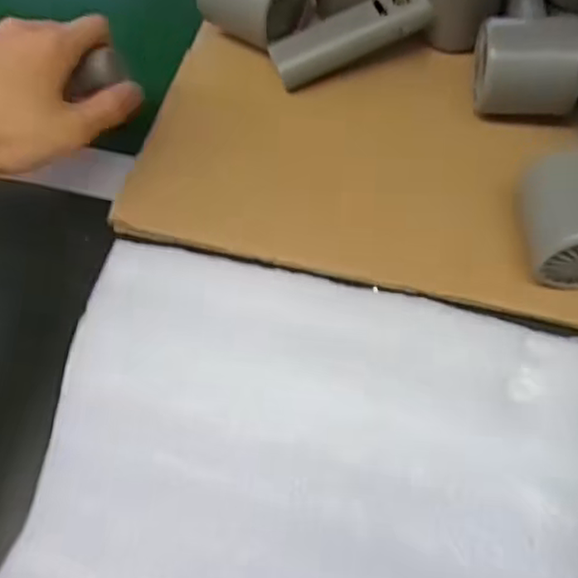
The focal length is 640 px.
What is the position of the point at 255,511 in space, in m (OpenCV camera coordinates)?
(-0.017, 0.111, 0.315)

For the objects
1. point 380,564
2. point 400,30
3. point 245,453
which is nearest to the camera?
point 380,564

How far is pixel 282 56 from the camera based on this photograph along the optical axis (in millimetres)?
420

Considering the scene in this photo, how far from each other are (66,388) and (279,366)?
0.12 meters

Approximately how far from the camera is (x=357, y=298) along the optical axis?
1.185 ft

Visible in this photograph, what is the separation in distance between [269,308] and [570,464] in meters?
0.18

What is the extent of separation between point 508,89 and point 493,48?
25mm

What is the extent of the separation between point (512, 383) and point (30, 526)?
253mm

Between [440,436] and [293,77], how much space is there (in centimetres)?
25.0

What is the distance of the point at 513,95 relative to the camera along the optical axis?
1.237 feet

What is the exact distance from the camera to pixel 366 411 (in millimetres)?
328

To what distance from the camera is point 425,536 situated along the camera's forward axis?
0.30 meters

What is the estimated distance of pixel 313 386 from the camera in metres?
0.34

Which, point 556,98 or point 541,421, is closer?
point 541,421

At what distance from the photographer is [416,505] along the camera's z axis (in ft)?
1.00

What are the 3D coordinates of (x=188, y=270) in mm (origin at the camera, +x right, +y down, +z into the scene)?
(-59, -11, 376)

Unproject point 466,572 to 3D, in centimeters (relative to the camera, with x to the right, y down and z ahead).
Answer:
(8.2, 13.2, 29.0)

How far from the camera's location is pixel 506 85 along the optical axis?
0.37 m

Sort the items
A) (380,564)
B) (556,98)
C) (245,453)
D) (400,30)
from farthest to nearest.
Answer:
(400,30), (556,98), (245,453), (380,564)

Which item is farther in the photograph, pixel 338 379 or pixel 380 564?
pixel 338 379

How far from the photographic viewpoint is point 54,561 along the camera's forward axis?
30.3cm

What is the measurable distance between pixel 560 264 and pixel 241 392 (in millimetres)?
179

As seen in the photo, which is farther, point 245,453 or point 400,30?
point 400,30
